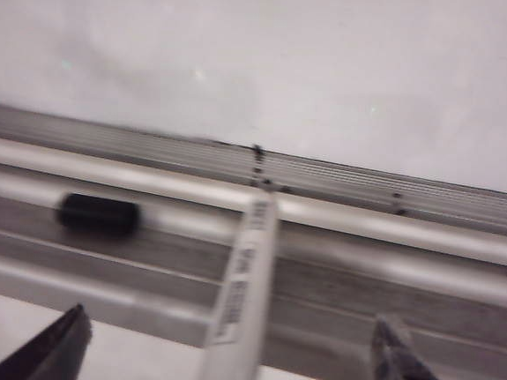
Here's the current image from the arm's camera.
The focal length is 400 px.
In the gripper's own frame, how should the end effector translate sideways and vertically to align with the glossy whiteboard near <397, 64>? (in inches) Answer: right: 2.3, up: 1.4
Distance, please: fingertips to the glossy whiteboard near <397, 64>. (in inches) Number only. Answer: 4.4
